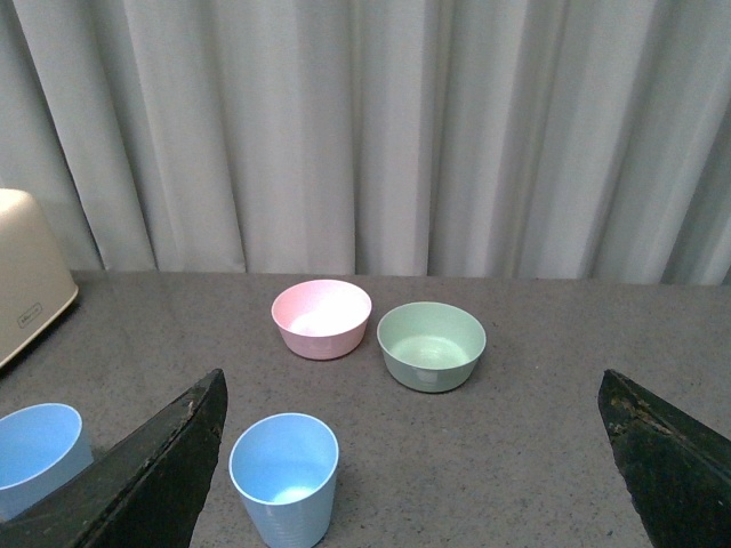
Expressed in the hand's own frame, the displacement to the cup at (282, 461) is 77 millimetres to the left, 245 millimetres down and 170 millimetres forward.
